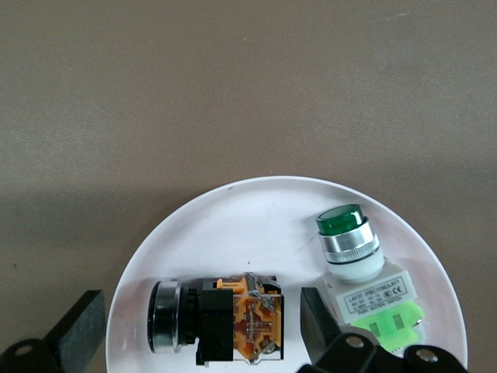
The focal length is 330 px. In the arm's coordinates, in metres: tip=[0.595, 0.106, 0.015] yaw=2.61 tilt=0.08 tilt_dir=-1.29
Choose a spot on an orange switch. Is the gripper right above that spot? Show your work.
Orange switch: pixel (231, 318)
Spot straight below the gripper: (204, 296)
Error right in the picture: about 0.013 m
Error up in the picture: about -0.009 m
Picture right, in the arm's axes = (cos(yaw), sin(yaw)) = (cos(2.61), sin(2.61)) = (-0.862, 0.507)
Picture up, in the arm's axes = (-sin(yaw), cos(yaw)) = (-0.507, -0.862)
Move = error right * picture right + error up * picture up = 0.013 * (-0.862, 0.507) + (-0.009) * (-0.507, -0.862) = (-0.007, 0.014) m
Goal = tip + move = (0.595, 0.106) + (-0.007, 0.014) = (0.588, 0.120) m
Distance to move = sqrt((-0.007)^2 + 0.014^2) = 0.016 m
Lined up (within 0.02 m)? 0.016 < 0.02, so yes
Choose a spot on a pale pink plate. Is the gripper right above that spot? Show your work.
Pale pink plate: pixel (231, 219)
Spot straight below the gripper: (204, 296)
Error right in the picture: about 0.012 m
Error up in the picture: about 0.034 m
Picture right, in the arm's axes = (cos(yaw), sin(yaw)) = (cos(2.61), sin(2.61)) = (-0.862, 0.507)
Picture up, in the arm's axes = (-sin(yaw), cos(yaw)) = (-0.507, -0.862)
Move = error right * picture right + error up * picture up = 0.012 * (-0.862, 0.507) + 0.034 * (-0.507, -0.862) = (-0.028, -0.023) m
Goal = tip + move = (0.595, 0.106) + (-0.028, -0.023) = (0.567, 0.083) m
Distance to move = sqrt((-0.028)^2 + (-0.023)^2) = 0.036 m
Lined up (within 0.02 m)? 0.036 >= 0.02, so no
